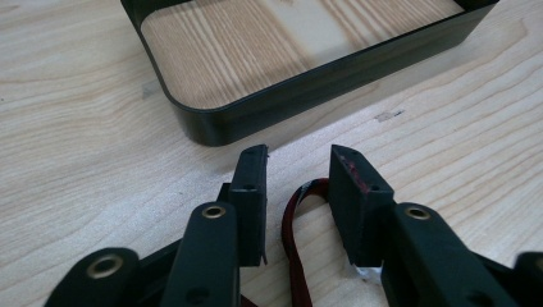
Guess how far pixel 179,19 is from the lens. In centimeters, please. Digits only. Answer: 16.1
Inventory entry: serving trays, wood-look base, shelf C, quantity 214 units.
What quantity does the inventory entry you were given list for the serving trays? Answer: 214 units
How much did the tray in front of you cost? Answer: I can't tell its price from a photo.
Which one is closer up, the black-rimmed tray at 269,111 or pixel 156,86? Answer: black-rimmed tray at 269,111
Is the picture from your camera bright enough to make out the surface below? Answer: Yes, it's bright enough.
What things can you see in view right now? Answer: A dark-rimmed tray, gripper jaws, a dark red strip and a wooden surface.
Of pixel 187,28 and pixel 279,159, which lies nearer to the camera? Answer: pixel 279,159
